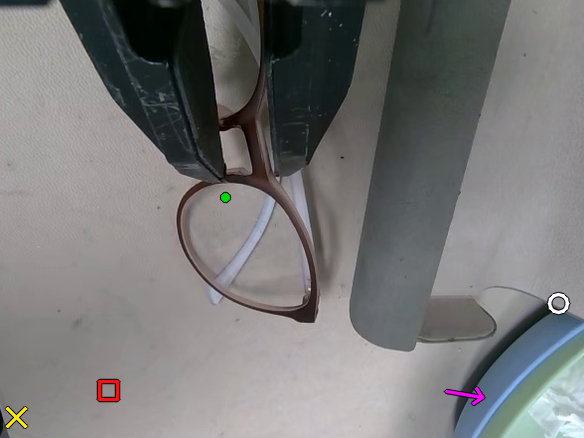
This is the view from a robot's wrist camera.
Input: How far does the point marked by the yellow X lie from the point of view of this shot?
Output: ~146 mm
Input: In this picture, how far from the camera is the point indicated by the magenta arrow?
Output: ~184 mm
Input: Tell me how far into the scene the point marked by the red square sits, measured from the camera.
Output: ~149 mm
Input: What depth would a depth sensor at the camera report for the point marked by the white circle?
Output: ~164 mm
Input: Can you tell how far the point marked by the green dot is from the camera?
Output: ~132 mm
